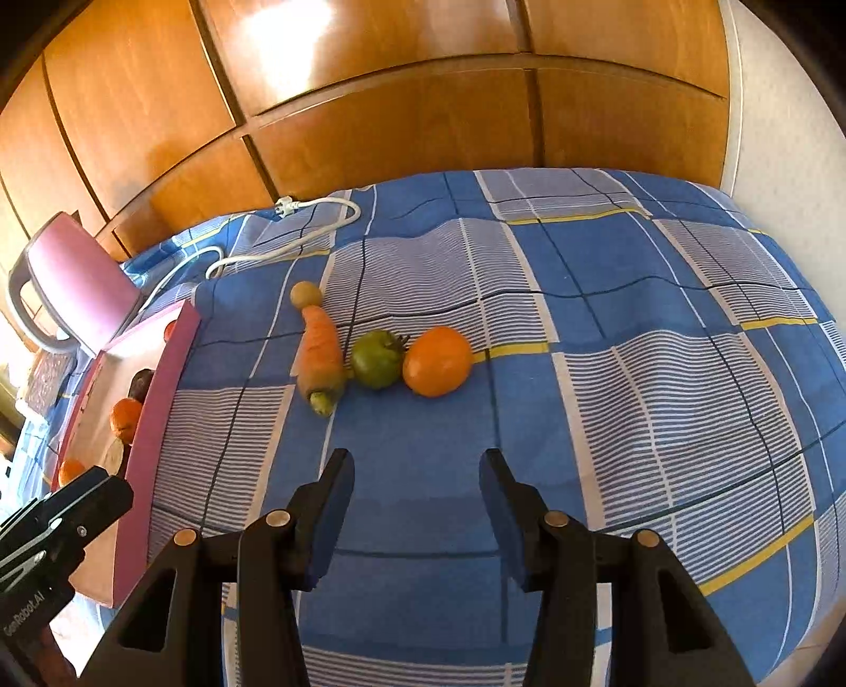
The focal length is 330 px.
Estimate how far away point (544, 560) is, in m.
0.064
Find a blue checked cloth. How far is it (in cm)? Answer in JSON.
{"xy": [608, 327], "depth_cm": 17.8}
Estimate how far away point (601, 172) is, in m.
0.312
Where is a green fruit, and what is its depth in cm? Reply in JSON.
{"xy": [376, 359], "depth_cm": 17.2}
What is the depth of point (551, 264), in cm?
22.5
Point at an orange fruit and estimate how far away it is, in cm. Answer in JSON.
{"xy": [438, 360], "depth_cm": 16.5}
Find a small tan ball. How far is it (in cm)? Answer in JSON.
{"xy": [304, 293], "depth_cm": 24.3}
